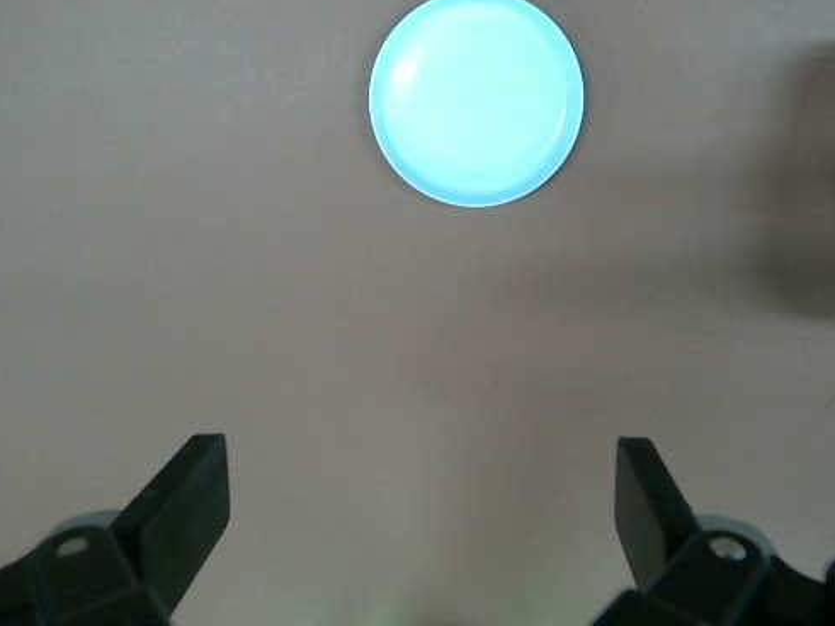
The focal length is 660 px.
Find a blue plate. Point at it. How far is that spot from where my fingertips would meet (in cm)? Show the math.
Where the fingertips would meet: at (421, 474), depth ≈ 16.4 cm
Blue plate: at (478, 97), depth ≈ 58.3 cm
Ahead = object depth - fingertip depth = 58.3 - 16.4 = 41.9 cm
Right of the fingertips ≈ 2.4 cm
Down from the fingertips ≈ -17.5 cm
Straight-line distance = √(ahead² + right² + down²) = √(41.9² + 2.4² + (-17.5)²) = 45.5 cm
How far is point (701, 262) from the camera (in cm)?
61.2
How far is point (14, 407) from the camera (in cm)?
64.5
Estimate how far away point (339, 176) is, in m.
0.602
